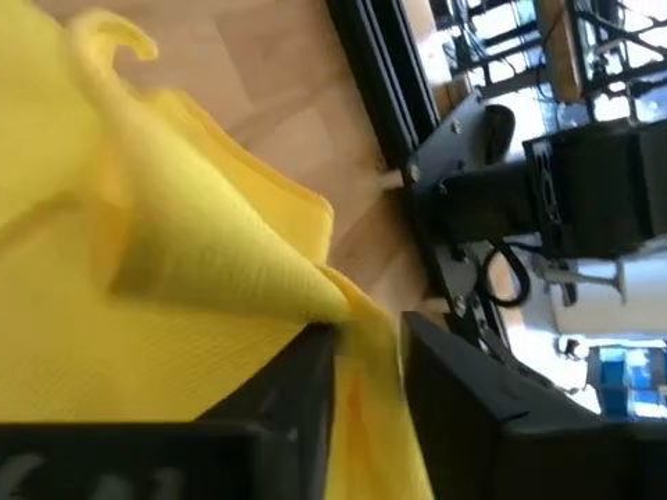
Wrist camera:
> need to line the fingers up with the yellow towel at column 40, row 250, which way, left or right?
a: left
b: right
a
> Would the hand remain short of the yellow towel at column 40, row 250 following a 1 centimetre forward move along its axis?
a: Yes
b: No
a
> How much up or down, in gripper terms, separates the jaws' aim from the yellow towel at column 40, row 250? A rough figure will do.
1 centimetre up
